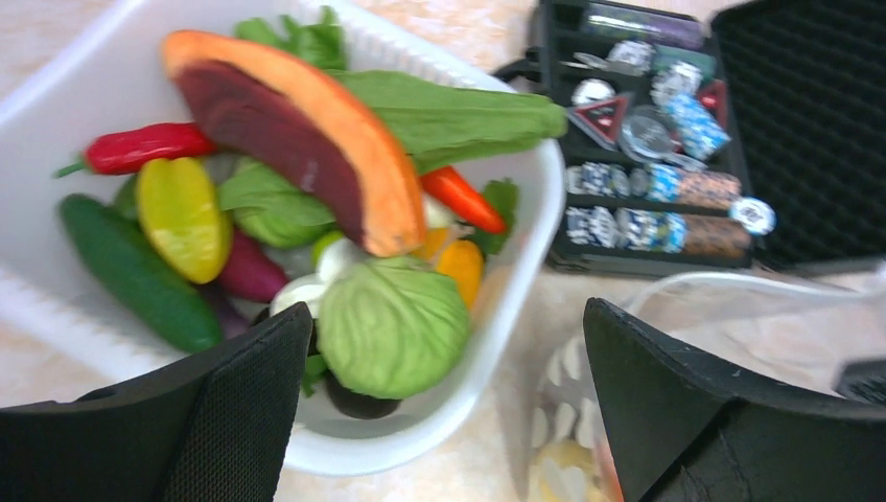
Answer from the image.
The white plastic basket @ (x=99, y=93) doesn't move. Which way, right or left, does the green cabbage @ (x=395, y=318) need to travel in the image to reach it?
Left.

Keeping the red toy pepper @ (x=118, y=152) where it is, which way must the green cabbage be moved to reach it, right or left?
Left.

Hey, if I nudge the gripper 0.09 m forward, are the fingertips going to end up short of the red toy pepper? Answer yes or no.
Yes.

Do the gripper's fingertips sit within 0.15 m of the long carrot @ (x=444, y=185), measured in a straight line? Answer yes or no.
No.

Up or down: where is the green cabbage in the image relative to the white plastic basket @ (x=99, y=93)?
Down.

i'm wondering: would 0.4 m forward leave the fingertips short of the white plastic basket @ (x=99, y=93)? Answer yes or no.
No.

